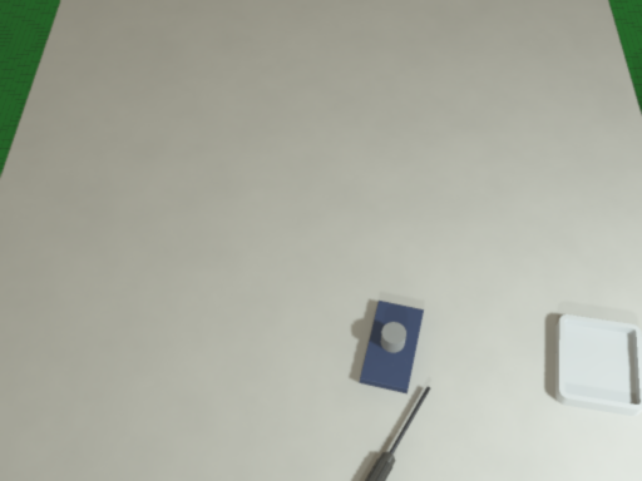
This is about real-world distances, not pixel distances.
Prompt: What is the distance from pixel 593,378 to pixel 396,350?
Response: 203 millimeters

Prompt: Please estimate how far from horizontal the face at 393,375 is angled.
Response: 0°

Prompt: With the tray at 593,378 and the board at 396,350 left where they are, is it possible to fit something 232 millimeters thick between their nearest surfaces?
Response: Nope

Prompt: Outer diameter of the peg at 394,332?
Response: 25 millimeters

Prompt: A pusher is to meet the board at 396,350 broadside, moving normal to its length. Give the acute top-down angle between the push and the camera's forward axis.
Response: 76°

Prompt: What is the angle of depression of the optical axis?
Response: 55°

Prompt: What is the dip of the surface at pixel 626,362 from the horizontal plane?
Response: 0°

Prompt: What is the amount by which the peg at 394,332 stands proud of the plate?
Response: 20 millimeters

